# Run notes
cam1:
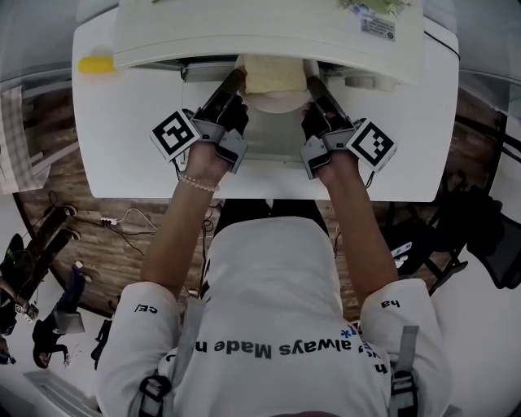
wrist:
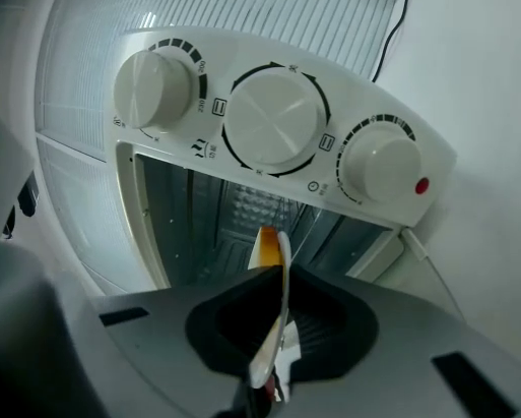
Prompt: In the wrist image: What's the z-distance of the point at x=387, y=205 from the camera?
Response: 8.3 cm

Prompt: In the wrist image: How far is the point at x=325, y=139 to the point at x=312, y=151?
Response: 0.9 cm

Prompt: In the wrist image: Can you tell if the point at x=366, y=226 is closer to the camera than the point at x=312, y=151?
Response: No

